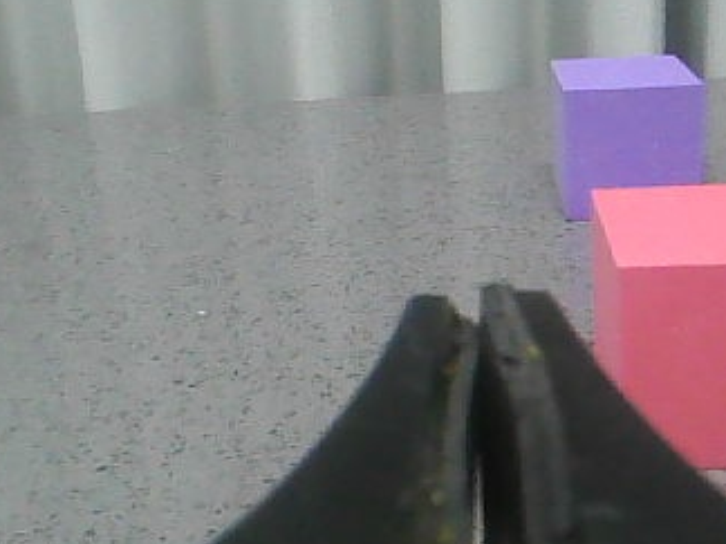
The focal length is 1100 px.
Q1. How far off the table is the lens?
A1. 176 millimeters

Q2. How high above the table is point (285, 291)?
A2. 0 millimeters

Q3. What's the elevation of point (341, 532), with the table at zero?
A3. 132 millimeters

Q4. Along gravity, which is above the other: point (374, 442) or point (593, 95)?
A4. point (374, 442)

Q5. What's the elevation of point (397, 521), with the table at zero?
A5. 131 millimeters

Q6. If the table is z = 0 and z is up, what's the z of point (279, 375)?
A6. 0 millimeters

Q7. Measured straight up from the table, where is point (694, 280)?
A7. 56 millimeters

